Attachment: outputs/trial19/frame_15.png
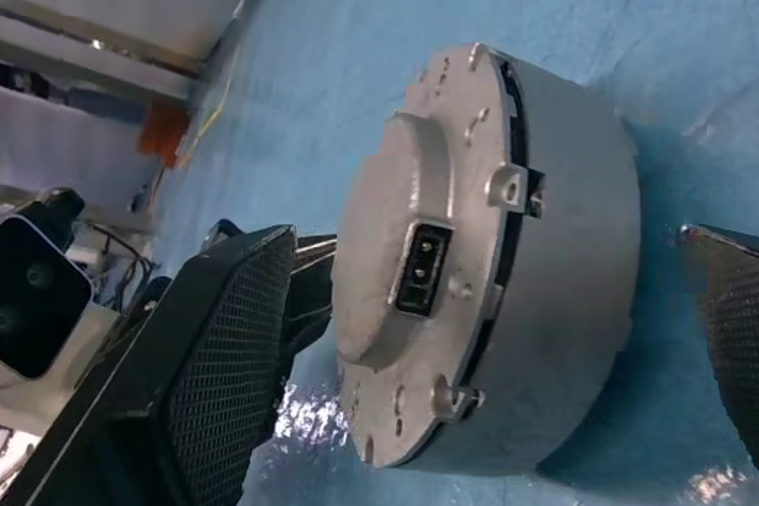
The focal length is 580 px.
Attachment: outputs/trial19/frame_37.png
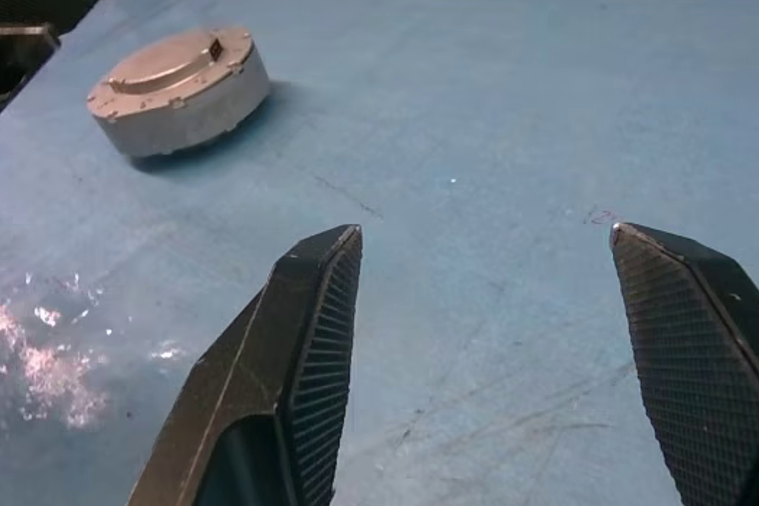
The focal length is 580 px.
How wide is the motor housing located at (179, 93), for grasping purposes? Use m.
0.092
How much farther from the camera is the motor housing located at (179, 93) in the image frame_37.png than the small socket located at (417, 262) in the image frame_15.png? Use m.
0.190
